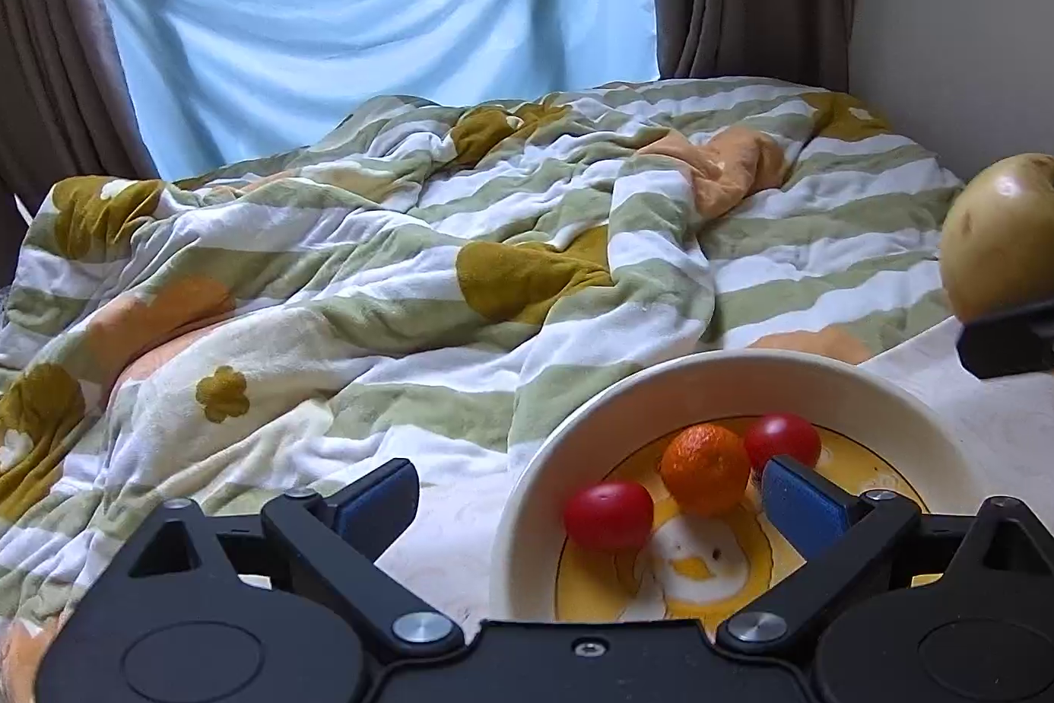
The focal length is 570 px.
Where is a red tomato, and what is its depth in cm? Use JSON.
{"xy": [608, 516], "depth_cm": 20.3}
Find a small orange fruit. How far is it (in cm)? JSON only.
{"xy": [705, 464], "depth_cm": 20.7}
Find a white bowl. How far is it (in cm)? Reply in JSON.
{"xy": [663, 399], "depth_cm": 24.3}
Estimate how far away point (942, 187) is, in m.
0.696
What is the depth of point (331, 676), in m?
0.049
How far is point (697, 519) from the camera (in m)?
0.220
